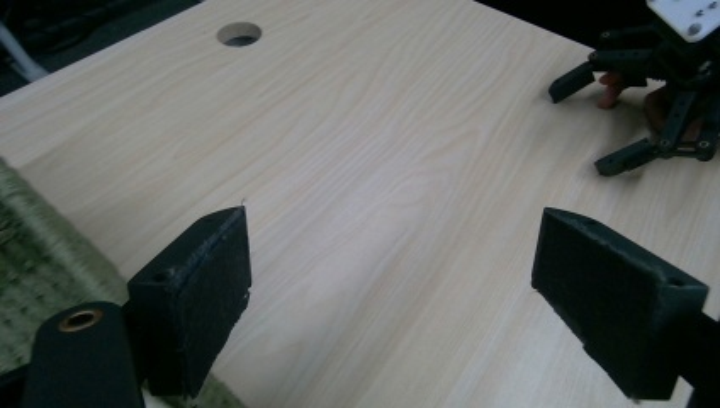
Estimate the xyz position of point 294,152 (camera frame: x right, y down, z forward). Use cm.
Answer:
(-5.7, -4.5, 31.8)

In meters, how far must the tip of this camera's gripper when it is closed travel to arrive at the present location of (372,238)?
0.162

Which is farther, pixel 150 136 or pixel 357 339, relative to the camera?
pixel 150 136

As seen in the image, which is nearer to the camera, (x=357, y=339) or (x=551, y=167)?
(x=357, y=339)

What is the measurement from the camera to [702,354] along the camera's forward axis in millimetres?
62

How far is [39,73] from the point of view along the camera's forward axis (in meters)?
1.299

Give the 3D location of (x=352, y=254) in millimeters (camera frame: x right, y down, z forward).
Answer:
(-6, 36, 267)

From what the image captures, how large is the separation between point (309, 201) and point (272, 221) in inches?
1.30

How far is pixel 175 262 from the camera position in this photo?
0.226ft

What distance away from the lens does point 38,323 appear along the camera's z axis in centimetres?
22.5

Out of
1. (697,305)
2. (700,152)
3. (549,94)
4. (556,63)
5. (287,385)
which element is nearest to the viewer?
(697,305)

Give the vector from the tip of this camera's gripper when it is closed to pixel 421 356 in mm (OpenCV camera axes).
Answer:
(29, 88, 117)

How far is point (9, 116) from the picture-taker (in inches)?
12.75

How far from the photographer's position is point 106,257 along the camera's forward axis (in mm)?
257

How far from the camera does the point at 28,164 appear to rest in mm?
297

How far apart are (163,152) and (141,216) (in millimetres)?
64

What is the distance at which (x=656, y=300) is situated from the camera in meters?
0.063

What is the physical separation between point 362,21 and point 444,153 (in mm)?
217

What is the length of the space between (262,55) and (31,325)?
30.2 centimetres

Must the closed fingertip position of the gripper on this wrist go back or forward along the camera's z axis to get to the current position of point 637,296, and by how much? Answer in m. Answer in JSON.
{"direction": "back", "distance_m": 0.047}

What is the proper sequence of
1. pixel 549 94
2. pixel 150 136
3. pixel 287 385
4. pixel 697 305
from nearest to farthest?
1. pixel 697 305
2. pixel 287 385
3. pixel 150 136
4. pixel 549 94

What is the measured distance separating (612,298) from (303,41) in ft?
1.332

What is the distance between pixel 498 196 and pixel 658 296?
24.8cm

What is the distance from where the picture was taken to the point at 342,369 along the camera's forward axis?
0.224m

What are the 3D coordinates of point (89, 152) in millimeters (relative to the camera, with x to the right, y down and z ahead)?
(-228, -44, 307)

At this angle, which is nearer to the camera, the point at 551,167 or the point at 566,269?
the point at 566,269

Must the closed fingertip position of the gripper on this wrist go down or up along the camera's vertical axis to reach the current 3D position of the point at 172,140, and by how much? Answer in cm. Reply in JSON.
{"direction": "up", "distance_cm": 6.3}
